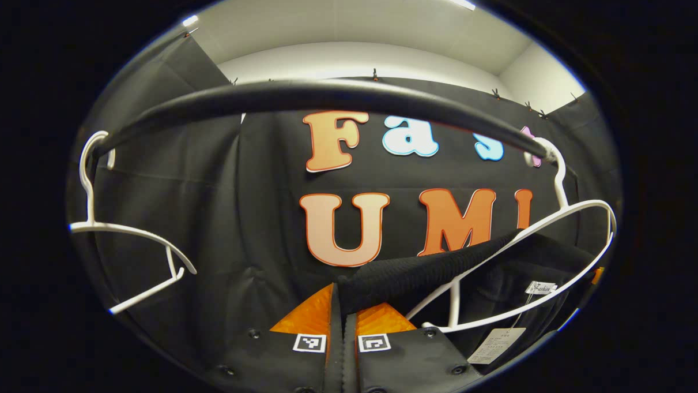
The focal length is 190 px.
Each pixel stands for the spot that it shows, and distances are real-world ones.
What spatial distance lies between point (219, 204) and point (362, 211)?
0.527 m

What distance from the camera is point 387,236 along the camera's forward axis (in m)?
0.603

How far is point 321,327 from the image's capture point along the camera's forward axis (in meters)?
0.074

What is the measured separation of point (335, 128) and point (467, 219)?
64.8 cm

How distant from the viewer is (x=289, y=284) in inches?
25.43

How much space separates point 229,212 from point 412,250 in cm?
69.0

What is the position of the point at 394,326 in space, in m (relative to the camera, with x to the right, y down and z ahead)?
(0.026, 0.081, 0.076)

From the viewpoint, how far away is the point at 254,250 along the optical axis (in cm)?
61.5

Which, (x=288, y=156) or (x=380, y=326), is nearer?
(x=380, y=326)

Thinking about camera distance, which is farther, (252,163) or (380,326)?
(252,163)

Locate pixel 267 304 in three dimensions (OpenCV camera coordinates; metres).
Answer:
(-0.326, 0.491, 0.569)

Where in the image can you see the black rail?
[321,95]

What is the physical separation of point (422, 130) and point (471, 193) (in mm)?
354

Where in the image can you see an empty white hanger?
(128, 229)

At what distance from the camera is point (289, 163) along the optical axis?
27.06 inches

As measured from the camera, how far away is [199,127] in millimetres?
491

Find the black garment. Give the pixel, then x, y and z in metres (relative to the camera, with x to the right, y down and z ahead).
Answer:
[430, 269], at (0.060, 0.059, 0.115)

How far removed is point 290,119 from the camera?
28.94 inches

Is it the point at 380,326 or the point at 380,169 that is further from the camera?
the point at 380,169

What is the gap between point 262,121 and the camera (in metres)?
0.736
